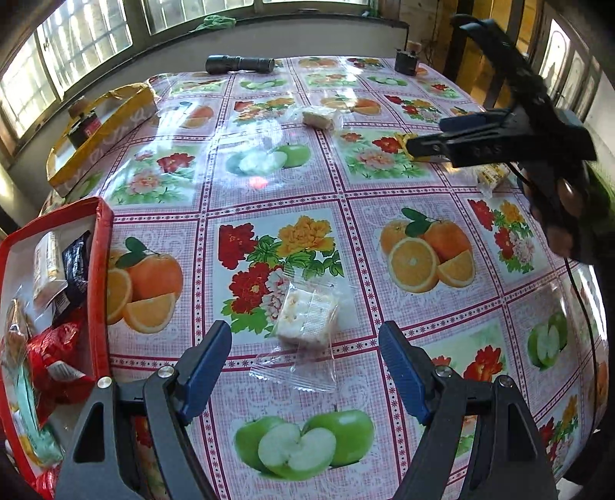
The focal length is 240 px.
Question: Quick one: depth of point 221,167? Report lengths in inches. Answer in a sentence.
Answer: Point 221,167 has a depth from the camera of 8.5 inches.

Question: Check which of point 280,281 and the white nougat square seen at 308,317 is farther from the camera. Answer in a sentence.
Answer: In terms of distance to the camera, between point 280,281 and the white nougat square seen at 308,317 the larger belongs to point 280,281.

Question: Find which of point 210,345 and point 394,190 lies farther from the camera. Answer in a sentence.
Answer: Of point 210,345 and point 394,190, the more distant from the viewpoint is point 394,190.

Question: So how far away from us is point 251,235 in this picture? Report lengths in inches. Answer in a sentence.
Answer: The distance between the camera and point 251,235 comes out to 7.1 inches.

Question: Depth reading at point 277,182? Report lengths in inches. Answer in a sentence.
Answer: Point 277,182 lies at roughly 8.1 inches from the camera.

